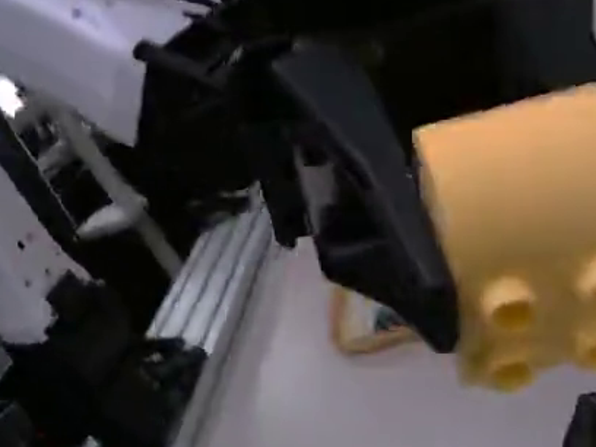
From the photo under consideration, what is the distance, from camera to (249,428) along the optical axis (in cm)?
52.3

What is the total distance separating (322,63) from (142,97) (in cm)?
14.0

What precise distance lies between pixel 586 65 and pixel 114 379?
436 millimetres

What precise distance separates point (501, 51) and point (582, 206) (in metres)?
0.07

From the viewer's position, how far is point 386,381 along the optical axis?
0.49m

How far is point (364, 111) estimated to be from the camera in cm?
12.2

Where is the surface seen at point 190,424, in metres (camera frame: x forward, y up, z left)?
(0.520, -0.182, 0.098)

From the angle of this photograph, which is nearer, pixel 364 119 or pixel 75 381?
pixel 364 119

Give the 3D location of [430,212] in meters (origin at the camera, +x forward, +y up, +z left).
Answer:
(0.096, 0.002, -0.022)

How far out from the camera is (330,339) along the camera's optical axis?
0.57m

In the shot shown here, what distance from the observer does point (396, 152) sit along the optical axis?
113mm

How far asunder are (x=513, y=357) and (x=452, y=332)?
0.01 m

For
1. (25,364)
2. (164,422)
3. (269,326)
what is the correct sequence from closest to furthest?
(25,364) < (164,422) < (269,326)

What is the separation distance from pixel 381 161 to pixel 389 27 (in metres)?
0.06

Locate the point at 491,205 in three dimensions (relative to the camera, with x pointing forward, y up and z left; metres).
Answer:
(0.087, 0.003, -0.029)

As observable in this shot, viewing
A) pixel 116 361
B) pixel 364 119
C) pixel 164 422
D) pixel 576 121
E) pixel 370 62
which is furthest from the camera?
pixel 164 422

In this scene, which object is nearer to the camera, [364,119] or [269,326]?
[364,119]

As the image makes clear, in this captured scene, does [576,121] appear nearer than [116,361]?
Yes

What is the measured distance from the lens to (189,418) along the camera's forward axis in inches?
20.61

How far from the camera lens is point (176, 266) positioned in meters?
1.36

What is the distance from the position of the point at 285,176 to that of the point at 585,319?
10.0 centimetres

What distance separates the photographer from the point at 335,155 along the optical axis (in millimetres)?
121

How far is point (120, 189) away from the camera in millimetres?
1207
